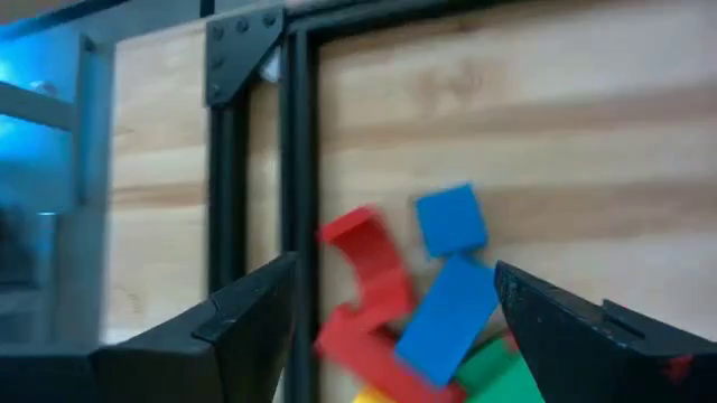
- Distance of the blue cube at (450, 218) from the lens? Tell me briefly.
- That's 18.7 cm.
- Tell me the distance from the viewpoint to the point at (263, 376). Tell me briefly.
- That's 7.4 cm.
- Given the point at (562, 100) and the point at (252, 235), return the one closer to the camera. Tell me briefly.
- The point at (562, 100) is nearer.
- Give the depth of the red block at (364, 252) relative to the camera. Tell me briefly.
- It's 20.7 cm away.
